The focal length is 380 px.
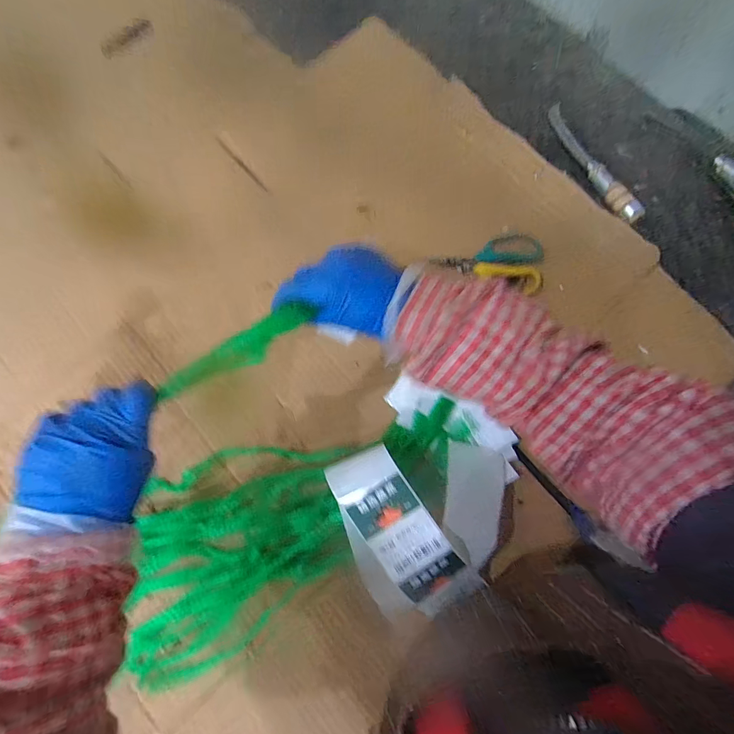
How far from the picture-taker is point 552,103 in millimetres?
538

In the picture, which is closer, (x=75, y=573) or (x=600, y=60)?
(x=75, y=573)

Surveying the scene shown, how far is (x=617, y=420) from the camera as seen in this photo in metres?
0.259

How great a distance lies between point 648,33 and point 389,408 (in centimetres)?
61.5

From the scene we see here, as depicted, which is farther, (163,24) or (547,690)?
(163,24)

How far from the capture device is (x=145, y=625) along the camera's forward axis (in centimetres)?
39.3

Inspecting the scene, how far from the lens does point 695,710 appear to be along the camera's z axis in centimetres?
15.7

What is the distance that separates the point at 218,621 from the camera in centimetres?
39.5

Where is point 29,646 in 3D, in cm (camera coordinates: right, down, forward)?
(-17.4, 14.3, 19.6)

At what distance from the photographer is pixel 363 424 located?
441mm

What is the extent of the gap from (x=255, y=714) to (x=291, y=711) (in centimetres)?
3.6

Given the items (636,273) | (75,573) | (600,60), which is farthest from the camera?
(600,60)

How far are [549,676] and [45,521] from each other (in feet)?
0.951

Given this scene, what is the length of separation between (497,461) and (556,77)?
558mm

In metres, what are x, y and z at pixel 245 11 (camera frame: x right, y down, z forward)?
(-0.187, -0.547, 0.587)

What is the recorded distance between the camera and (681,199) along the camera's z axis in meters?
0.500

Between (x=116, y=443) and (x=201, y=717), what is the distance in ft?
1.068

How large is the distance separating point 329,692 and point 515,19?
2.988 ft

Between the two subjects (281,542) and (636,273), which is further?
(636,273)

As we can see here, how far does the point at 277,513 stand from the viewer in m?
0.402

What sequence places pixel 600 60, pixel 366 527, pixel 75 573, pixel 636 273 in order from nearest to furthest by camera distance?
1. pixel 75 573
2. pixel 366 527
3. pixel 636 273
4. pixel 600 60

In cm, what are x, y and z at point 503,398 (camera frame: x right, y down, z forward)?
(10.1, 2.3, 28.2)

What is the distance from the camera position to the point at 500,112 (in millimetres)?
545
